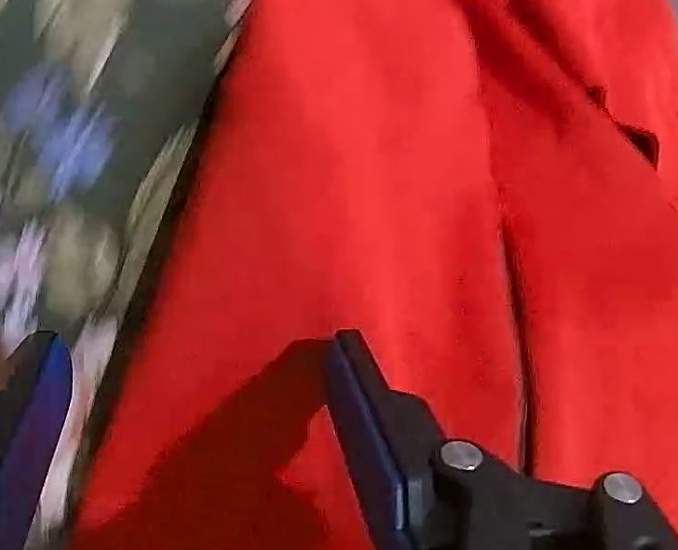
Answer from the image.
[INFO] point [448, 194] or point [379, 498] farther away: point [448, 194]
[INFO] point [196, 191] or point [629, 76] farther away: point [629, 76]
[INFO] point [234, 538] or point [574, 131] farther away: point [574, 131]
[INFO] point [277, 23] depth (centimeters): 15.0
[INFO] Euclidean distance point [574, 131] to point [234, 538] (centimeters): 19.1
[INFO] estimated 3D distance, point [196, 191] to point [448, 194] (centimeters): 8.2
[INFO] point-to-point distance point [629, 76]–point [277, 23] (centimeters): 20.5
